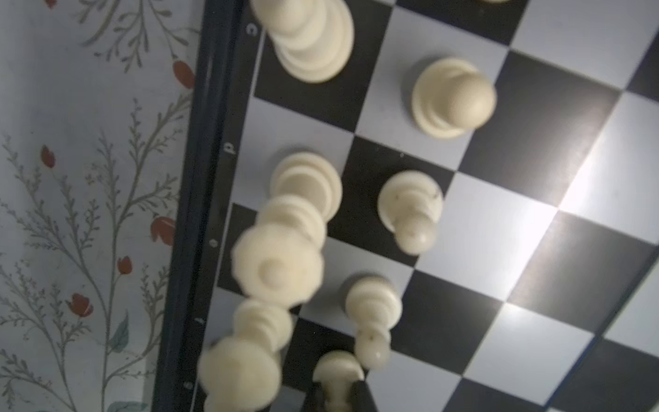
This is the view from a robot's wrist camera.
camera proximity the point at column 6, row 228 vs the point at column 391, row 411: point at column 391, row 411
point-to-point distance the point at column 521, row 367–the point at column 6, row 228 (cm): 19.3
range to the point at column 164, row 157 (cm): 11.1
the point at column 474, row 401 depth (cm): 9.8
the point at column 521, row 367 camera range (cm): 9.2
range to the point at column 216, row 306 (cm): 10.1
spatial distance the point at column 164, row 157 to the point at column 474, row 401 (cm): 12.8
